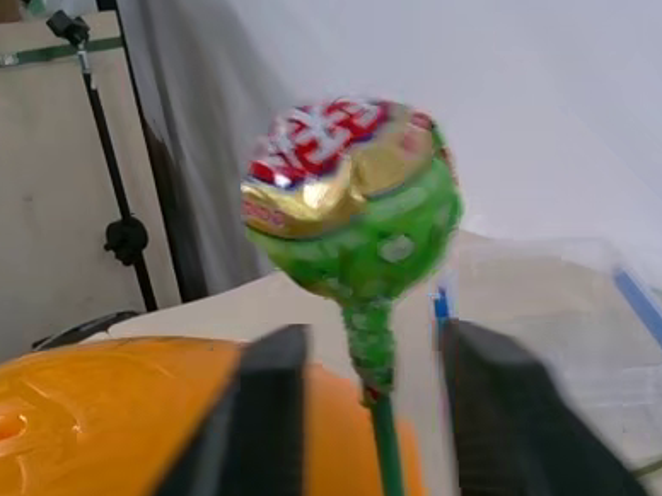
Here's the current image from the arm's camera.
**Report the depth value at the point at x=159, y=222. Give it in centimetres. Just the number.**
101.7

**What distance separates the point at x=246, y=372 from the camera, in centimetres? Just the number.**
8.6

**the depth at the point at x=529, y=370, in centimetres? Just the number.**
7.8

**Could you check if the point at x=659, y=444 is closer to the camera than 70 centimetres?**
yep

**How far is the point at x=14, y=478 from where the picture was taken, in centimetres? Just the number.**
12.8

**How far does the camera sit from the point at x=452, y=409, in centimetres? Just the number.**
9.4

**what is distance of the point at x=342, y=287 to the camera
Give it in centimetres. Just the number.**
9.6

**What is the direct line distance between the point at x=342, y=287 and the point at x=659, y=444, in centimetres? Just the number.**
36.7

